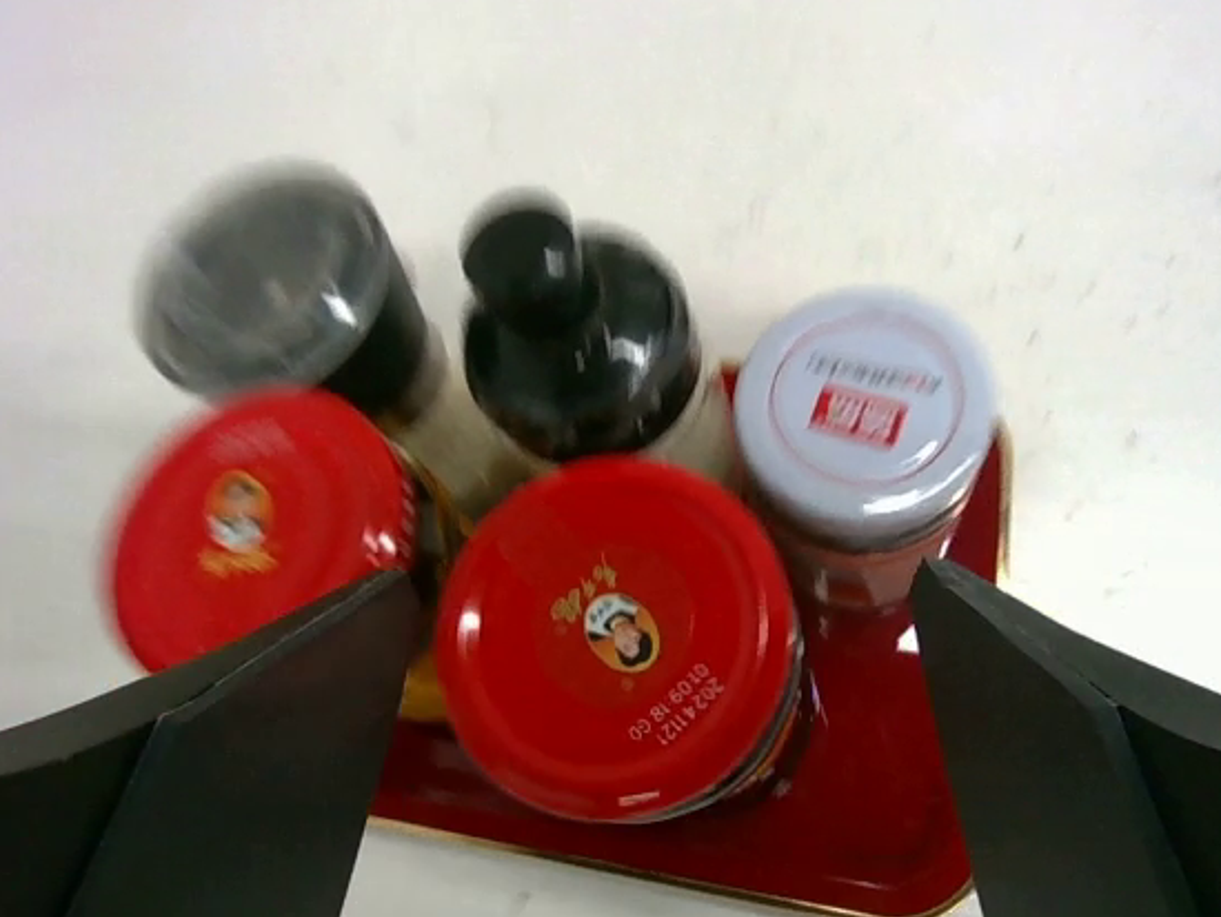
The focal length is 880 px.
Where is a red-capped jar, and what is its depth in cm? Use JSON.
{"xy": [620, 638], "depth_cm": 16.8}
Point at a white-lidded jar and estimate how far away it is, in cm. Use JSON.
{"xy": [864, 409], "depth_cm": 20.8}
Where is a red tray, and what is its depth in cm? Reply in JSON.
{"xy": [875, 831], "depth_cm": 26.2}
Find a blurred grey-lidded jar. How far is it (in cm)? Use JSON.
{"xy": [276, 287], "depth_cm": 20.4}
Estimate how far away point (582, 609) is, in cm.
17.1
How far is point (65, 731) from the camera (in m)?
0.080
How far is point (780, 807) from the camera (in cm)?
26.9
